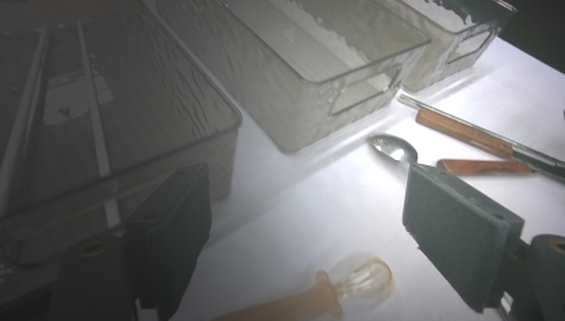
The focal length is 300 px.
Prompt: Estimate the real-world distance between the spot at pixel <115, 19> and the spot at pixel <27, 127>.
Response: about 14.4 cm

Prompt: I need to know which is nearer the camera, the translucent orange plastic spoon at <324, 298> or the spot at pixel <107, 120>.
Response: the translucent orange plastic spoon at <324, 298>

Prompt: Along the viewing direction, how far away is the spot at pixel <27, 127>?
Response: about 21.8 cm

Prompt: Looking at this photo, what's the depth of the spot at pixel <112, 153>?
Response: about 21.8 cm

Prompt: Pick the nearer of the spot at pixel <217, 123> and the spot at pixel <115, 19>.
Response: the spot at pixel <217, 123>

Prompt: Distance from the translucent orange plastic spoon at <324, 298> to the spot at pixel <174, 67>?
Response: about 18.4 cm

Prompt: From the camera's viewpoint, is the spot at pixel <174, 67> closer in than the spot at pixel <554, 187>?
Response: yes

